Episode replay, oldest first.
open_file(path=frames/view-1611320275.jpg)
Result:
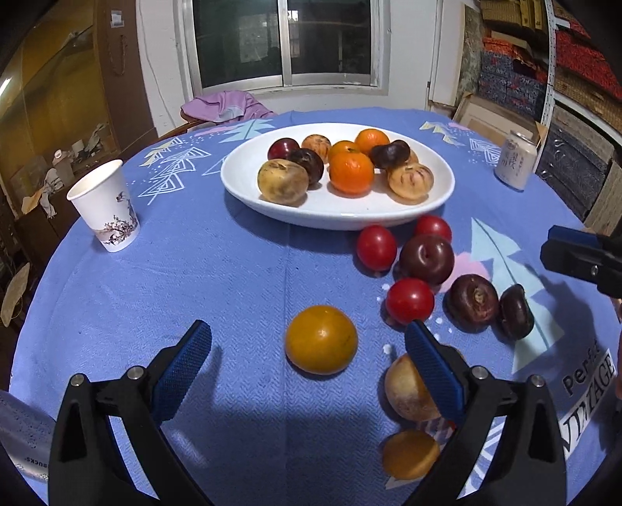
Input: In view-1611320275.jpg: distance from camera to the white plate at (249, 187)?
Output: The camera is separated from the white plate at (249, 187) by 24 centimeters.
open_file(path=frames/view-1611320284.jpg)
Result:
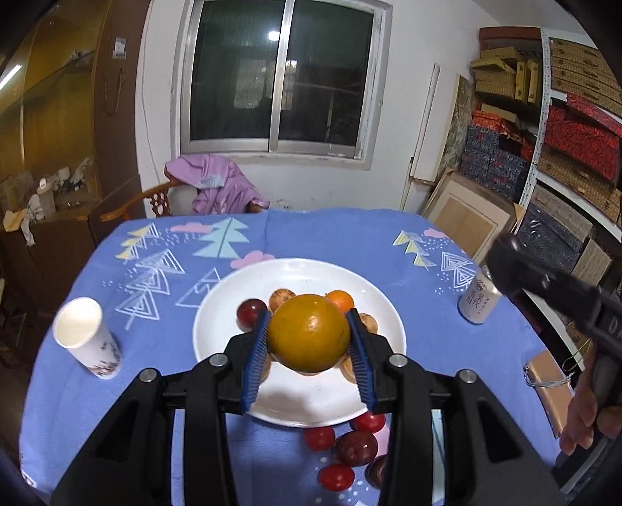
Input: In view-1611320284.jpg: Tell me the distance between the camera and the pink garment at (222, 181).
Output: The pink garment at (222, 181) lies at roughly 94 centimeters from the camera.
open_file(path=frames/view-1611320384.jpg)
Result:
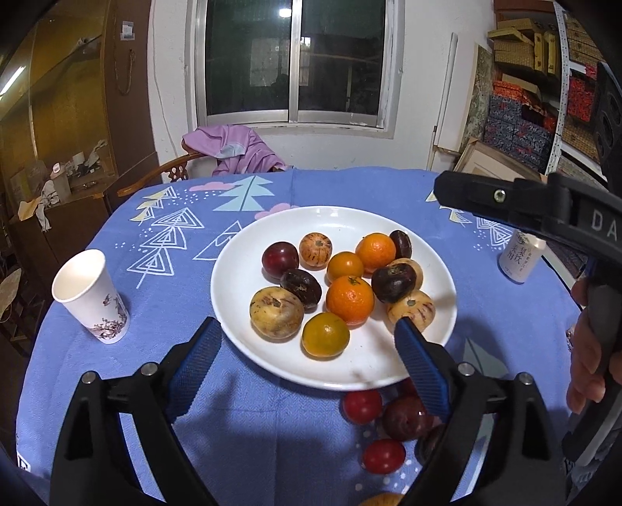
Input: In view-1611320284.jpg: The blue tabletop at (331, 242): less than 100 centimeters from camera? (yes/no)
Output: Yes.
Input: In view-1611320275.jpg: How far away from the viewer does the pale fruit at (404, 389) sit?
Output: The distance between the lens and the pale fruit at (404, 389) is 9 centimeters.
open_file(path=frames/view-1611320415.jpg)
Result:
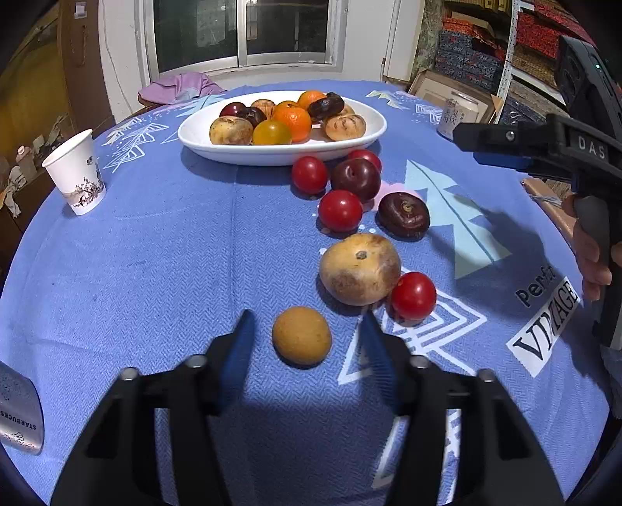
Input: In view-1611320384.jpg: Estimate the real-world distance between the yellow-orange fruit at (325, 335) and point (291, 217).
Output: Between the yellow-orange fruit at (325, 335) and point (291, 217), the distance is 19 centimeters.
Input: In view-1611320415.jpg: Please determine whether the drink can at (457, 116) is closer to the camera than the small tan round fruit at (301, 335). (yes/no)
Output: No.
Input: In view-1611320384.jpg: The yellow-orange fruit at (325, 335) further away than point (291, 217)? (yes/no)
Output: No.
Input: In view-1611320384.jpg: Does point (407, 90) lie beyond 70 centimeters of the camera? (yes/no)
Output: Yes.
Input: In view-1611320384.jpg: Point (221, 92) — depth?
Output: From the look of it, point (221, 92) is 109 centimeters from the camera.
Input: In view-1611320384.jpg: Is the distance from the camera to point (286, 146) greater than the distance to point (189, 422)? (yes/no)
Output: Yes.
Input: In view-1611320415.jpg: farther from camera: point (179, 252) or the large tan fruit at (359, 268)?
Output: Between point (179, 252) and the large tan fruit at (359, 268), the object deeper in the scene is point (179, 252).
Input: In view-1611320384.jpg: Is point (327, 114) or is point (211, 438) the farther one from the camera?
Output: Between point (327, 114) and point (211, 438), the one lying at greater depth is point (327, 114).
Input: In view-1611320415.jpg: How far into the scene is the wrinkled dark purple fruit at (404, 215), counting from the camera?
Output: Looking through the camera, the wrinkled dark purple fruit at (404, 215) is about 16 centimeters away.
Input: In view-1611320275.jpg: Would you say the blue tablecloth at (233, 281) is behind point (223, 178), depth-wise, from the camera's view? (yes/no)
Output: No.
